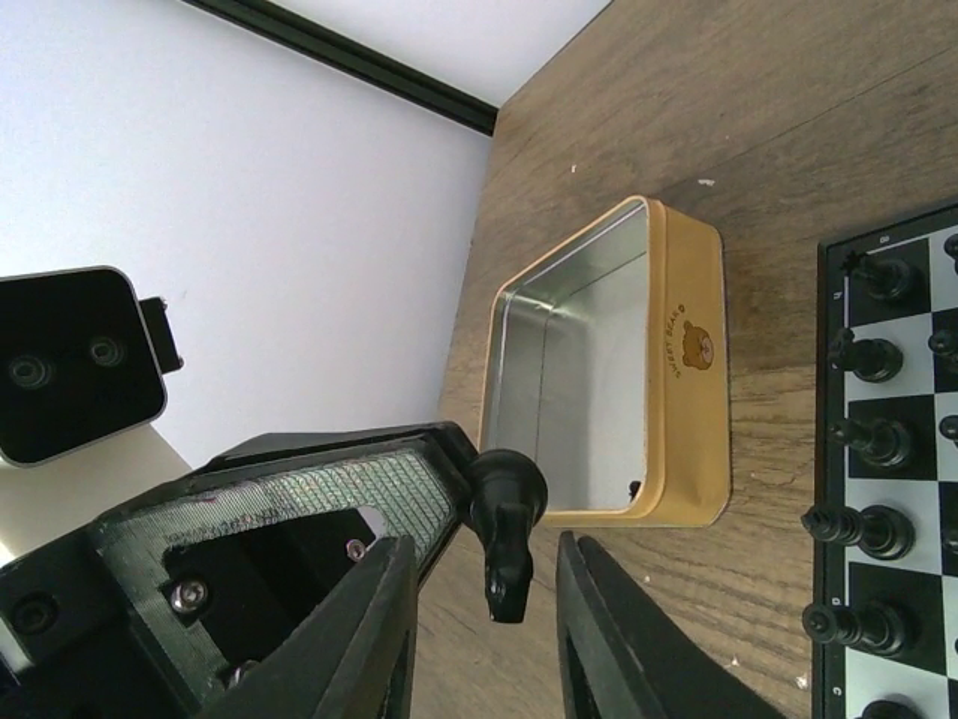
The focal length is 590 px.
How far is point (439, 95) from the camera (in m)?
0.770
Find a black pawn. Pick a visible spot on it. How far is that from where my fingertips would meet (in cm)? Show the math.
Where the fingertips would meet: pixel (485, 570), depth ≈ 9.5 cm
Black pawn: pixel (876, 360), depth ≈ 22.1 cm
Ahead = object depth - fingertip depth = 22.1 - 9.5 = 12.6 cm
Right of the fingertips ≈ 15.1 cm
Down from the fingertips ≈ -3.4 cm
Total distance = √(ahead² + right² + down²) = √(12.6² + 15.1² + (-3.4)²) = 20.0 cm
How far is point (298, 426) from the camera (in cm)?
68.5
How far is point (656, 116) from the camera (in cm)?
43.7
